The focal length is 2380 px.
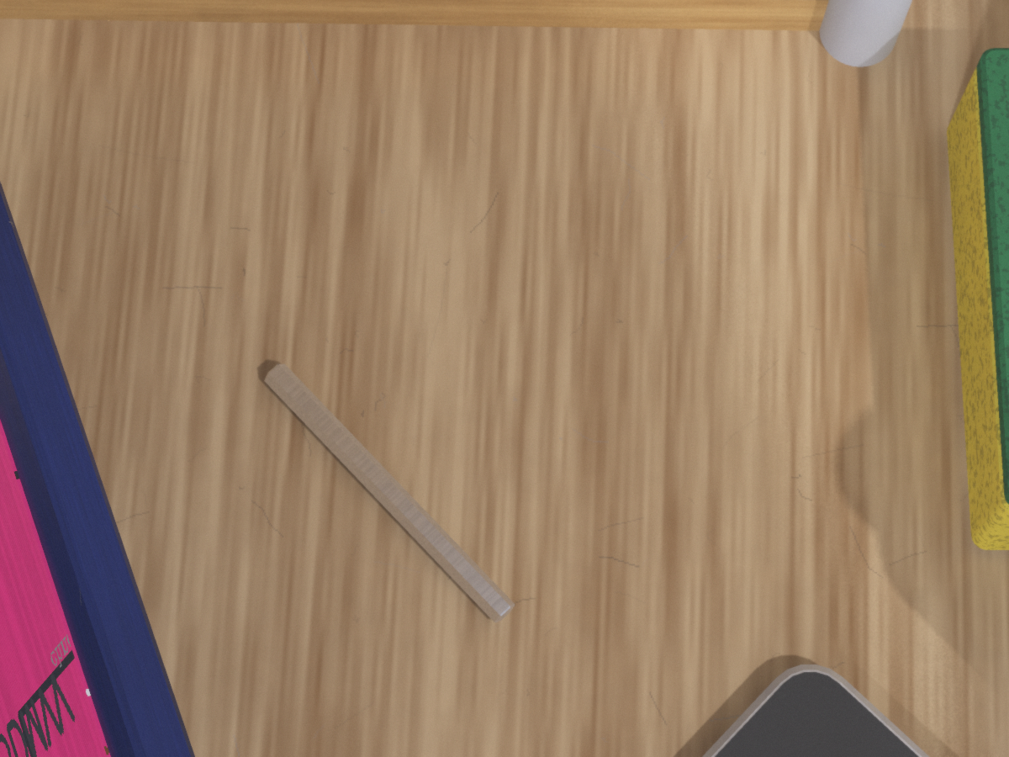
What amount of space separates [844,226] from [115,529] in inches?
10.68

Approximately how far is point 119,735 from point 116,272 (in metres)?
0.25

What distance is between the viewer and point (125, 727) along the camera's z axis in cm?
31.4

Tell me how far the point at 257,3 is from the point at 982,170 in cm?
17.2

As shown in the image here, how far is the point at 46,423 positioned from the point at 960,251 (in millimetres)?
276

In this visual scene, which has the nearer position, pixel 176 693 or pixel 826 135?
pixel 176 693

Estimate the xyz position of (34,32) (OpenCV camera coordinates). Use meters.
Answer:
(-0.112, -0.082, 0.567)

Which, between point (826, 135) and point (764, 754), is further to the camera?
point (826, 135)

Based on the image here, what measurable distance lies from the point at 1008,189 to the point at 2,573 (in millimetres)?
259

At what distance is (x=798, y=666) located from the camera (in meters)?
0.52

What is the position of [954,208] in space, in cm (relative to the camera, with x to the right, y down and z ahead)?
(10.4, -3.9, 55.1)

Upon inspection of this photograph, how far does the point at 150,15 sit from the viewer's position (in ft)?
1.85

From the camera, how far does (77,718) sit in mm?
326

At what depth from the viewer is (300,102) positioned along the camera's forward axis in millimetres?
562

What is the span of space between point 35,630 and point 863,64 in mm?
299

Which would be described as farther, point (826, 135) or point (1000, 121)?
point (826, 135)

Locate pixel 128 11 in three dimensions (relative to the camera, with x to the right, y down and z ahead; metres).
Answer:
(-0.089, -0.087, 0.563)

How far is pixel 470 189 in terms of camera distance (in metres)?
0.56

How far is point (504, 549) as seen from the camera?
0.53 m

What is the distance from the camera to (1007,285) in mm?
507

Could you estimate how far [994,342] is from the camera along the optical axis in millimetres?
508
